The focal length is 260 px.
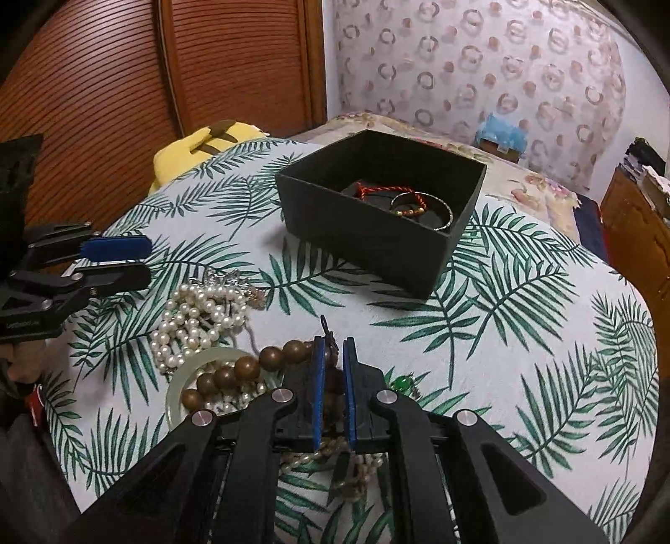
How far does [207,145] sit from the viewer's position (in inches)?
22.65

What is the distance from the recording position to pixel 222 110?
0.755 m

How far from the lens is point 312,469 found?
0.337 feet

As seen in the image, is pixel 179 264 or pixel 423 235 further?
pixel 179 264

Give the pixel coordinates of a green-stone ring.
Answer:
(404, 383)

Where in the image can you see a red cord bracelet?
[377,191]

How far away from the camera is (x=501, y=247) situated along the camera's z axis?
0.192 m

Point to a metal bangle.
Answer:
(451, 213)

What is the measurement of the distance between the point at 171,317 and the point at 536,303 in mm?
262

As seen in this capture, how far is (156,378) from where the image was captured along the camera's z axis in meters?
0.133

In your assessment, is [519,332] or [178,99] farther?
[178,99]

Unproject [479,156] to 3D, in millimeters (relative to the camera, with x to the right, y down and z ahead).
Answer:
(685, -593, 970)

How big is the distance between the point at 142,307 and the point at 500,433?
0.877 feet

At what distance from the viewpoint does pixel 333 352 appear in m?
0.135

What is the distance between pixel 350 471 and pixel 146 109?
1000mm

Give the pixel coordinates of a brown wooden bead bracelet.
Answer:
[243, 368]

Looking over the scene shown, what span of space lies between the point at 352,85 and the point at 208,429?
2379 millimetres

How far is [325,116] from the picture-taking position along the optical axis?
1.930m

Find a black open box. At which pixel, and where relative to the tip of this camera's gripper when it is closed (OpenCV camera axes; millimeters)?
(377, 234), offset (24, -64, 19)

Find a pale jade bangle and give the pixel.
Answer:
(184, 381)

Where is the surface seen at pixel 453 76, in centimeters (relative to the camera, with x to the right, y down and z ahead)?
(85.9, -147.8, 125.2)

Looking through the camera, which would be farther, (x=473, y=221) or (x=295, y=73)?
(x=295, y=73)

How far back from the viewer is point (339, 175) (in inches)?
9.08
